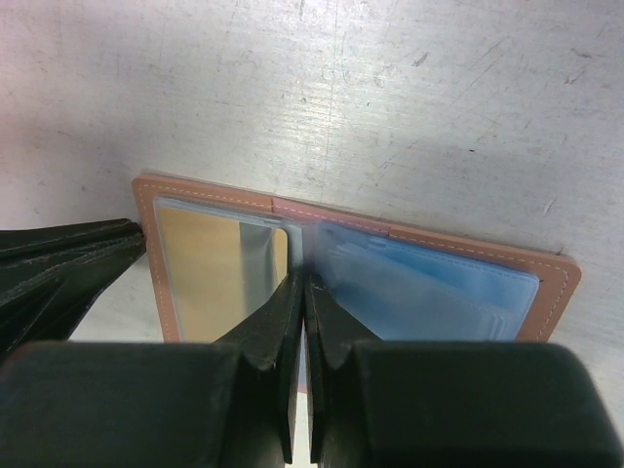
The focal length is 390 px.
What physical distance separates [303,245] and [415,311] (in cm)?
4.6

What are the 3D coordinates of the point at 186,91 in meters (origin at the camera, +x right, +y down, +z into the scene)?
(-0.041, -0.047, 0.126)

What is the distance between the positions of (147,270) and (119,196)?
39 mm

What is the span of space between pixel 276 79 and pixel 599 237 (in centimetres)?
10.6

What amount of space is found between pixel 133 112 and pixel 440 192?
0.110 metres

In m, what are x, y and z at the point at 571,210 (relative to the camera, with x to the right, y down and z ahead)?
(0.075, -0.006, 0.109)

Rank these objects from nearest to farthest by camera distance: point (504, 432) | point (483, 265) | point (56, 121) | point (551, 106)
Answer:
1. point (504, 432)
2. point (551, 106)
3. point (483, 265)
4. point (56, 121)

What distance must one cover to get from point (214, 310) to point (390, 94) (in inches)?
4.65

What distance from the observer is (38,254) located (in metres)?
0.129

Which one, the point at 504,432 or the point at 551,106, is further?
the point at 551,106

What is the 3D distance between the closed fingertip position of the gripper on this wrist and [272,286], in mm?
13

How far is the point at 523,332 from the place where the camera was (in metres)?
0.130

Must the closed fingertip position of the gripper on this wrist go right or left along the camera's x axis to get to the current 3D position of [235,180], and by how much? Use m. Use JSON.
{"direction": "left", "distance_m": 0.024}

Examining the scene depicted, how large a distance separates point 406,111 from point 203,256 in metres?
0.098

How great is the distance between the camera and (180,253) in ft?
0.533

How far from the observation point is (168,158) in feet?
0.470

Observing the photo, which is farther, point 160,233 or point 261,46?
point 160,233

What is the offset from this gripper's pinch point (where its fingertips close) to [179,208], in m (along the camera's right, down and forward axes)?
(-0.048, -0.028, 0.001)

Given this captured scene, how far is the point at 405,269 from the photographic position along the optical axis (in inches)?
5.04

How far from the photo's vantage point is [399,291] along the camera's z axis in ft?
0.433

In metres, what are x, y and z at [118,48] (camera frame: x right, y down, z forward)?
(-0.063, -0.061, 0.125)

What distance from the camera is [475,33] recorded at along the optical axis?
94mm

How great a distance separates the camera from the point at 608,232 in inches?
4.29

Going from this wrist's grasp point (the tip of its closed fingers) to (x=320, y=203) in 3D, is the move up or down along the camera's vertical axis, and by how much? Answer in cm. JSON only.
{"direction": "up", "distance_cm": 2.9}

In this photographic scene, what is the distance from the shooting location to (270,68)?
0.114m

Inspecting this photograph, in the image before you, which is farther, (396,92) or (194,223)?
(194,223)

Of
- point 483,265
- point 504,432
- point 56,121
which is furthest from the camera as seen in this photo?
point 56,121
